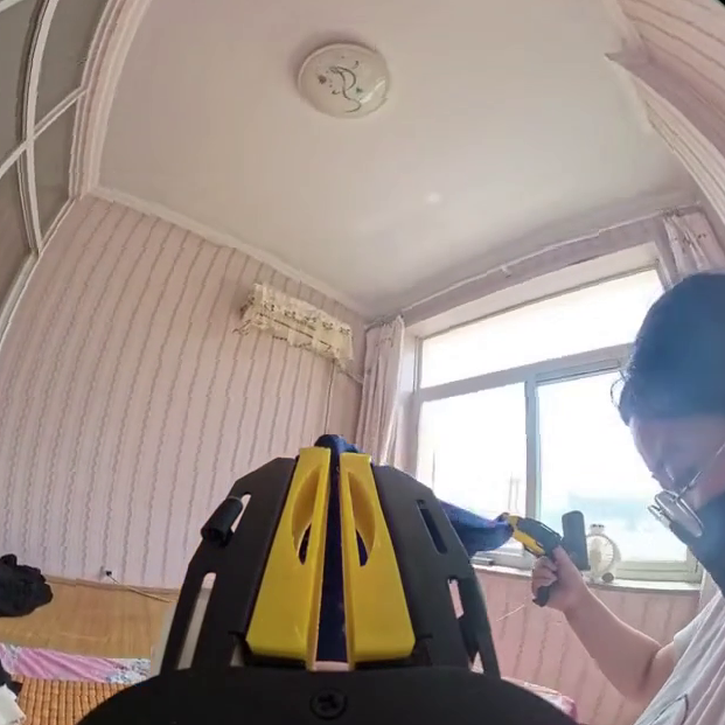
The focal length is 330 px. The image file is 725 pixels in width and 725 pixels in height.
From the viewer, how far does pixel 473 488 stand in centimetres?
246.8

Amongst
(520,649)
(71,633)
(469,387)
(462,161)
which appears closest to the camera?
(71,633)

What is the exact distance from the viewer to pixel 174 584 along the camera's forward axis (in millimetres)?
1721

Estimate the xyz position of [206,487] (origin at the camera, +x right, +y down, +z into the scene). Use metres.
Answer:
(-1.156, 0.875, 2.121)

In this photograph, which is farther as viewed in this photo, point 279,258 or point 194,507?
point 279,258

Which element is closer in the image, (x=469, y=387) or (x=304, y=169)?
(x=304, y=169)

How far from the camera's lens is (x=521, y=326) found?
280.8 centimetres

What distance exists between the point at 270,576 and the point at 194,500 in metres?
2.48

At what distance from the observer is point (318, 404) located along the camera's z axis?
2.98m

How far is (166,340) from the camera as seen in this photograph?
220.6 cm

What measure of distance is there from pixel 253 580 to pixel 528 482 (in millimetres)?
2560

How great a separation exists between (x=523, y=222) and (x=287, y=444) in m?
2.63

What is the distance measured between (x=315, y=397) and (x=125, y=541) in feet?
6.48

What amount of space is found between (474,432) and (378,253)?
175.4 centimetres

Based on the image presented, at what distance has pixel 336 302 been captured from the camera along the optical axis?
11.382 ft

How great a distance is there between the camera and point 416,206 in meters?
2.41

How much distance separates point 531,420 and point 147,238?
3.33 metres

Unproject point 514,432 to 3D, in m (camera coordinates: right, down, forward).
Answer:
(1.219, 0.509, 2.446)

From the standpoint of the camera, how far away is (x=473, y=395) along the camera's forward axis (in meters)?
2.89

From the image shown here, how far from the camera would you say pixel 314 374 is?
9.996ft

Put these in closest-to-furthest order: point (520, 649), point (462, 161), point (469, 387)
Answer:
1. point (520, 649)
2. point (462, 161)
3. point (469, 387)

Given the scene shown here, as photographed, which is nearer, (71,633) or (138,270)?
(71,633)

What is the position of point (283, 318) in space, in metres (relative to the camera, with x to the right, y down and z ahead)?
(-0.669, -0.393, 2.803)
